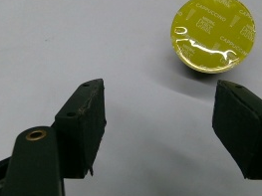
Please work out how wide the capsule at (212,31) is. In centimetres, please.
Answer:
About 5 cm
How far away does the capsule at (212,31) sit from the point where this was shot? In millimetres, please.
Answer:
About 138 mm
